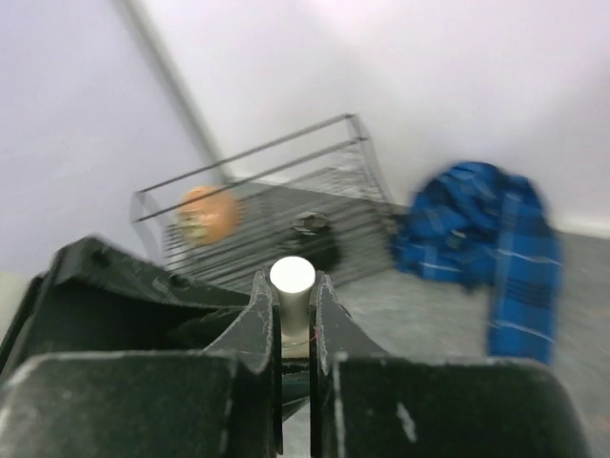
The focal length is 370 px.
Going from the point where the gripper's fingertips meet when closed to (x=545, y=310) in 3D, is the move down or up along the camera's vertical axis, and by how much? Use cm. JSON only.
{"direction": "down", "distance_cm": 10.4}

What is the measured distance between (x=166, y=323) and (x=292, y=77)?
668 mm

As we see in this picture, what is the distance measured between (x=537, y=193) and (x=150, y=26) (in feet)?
2.765

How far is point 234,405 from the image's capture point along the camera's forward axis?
0.139 ft

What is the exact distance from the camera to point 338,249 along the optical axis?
2.591ft

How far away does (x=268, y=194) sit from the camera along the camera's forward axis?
95.5 centimetres

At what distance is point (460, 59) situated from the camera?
1.891 ft

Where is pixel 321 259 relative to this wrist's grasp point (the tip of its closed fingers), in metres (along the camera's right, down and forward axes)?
(0.038, 0.037, 0.591)

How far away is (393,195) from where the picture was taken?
0.874m

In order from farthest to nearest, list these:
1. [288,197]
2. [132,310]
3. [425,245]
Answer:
1. [288,197]
2. [425,245]
3. [132,310]

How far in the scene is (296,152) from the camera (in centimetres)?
89.5

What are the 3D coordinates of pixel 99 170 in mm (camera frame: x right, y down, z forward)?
(-418, -122, 759)

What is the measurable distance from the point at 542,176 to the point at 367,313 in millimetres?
407

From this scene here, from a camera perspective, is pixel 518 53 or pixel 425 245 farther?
pixel 425 245

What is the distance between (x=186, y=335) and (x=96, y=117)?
0.727m

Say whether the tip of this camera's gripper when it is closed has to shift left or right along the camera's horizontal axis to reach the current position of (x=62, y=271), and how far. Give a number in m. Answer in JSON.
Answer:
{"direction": "left", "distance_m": 0.085}

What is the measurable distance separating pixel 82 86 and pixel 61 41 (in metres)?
0.078

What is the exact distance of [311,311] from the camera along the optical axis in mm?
105

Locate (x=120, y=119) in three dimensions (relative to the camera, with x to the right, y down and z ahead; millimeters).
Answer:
(-386, -233, 783)

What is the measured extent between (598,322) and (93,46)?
1.011m

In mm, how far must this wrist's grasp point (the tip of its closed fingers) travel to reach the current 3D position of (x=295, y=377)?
38

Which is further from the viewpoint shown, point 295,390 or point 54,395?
point 295,390

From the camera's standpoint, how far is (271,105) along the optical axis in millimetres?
810

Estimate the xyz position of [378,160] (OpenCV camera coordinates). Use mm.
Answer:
(164, -150, 809)

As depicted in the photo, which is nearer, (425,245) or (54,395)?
(54,395)

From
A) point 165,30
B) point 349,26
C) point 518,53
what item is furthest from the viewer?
point 165,30

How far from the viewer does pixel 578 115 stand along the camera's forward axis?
0.570 meters
